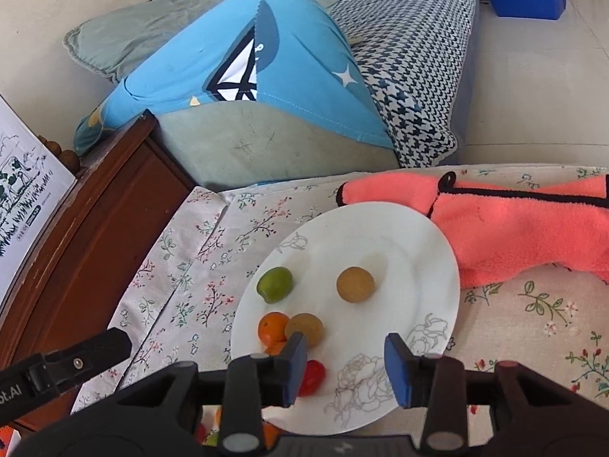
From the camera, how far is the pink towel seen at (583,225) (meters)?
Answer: 0.180 meters
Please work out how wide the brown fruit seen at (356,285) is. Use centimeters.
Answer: 2.9 centimeters
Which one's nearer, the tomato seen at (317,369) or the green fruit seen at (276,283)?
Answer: the tomato
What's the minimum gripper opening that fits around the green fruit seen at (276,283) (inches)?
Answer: 1.3 inches
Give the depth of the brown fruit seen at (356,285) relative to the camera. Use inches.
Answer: 10.6 inches
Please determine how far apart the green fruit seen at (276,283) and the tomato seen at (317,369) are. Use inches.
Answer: 3.8 inches
